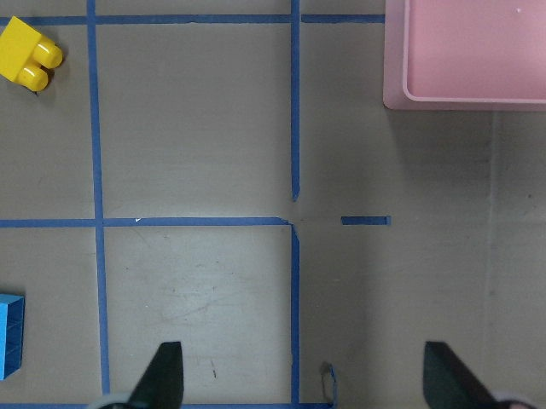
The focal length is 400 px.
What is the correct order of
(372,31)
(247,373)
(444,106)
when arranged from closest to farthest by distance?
(444,106) → (372,31) → (247,373)

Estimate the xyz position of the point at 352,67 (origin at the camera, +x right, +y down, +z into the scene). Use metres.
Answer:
(0.092, -0.164, 0.468)

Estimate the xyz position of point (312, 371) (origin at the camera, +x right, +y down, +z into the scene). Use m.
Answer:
(0.047, 0.209, 0.500)

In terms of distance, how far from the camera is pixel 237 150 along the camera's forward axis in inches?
18.81

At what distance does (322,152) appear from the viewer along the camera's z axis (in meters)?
0.478

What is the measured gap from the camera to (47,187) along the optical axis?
0.482 meters

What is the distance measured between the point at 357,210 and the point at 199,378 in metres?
0.291

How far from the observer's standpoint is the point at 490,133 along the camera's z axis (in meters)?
0.475

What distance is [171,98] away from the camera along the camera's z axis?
47.3cm

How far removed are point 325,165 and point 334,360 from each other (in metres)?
0.246

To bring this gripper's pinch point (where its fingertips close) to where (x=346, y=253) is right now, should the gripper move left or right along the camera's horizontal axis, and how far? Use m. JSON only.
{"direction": "right", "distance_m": 0.076}

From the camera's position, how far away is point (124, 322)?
0.496 meters

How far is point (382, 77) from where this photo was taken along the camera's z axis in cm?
46.9

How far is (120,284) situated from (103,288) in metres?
0.022

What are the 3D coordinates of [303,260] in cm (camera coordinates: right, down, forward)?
(3.5, 6.7, 48.9)

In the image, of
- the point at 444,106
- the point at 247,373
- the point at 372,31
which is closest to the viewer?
the point at 444,106

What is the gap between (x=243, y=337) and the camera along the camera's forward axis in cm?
49.7

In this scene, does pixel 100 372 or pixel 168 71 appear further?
pixel 100 372

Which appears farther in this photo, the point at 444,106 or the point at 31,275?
the point at 31,275

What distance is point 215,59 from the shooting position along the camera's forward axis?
46.9cm

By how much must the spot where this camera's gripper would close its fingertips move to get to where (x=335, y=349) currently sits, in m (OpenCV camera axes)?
(0.064, 0.124, 0.338)

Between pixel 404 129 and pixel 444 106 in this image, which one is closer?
pixel 444 106

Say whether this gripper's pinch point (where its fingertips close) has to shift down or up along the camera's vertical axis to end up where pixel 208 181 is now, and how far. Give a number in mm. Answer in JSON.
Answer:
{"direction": "up", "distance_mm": 87}

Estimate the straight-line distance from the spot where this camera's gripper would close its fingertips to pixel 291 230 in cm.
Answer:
32.7

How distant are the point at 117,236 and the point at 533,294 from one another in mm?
522

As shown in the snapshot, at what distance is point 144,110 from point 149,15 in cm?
11.0

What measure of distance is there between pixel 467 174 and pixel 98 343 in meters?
0.504
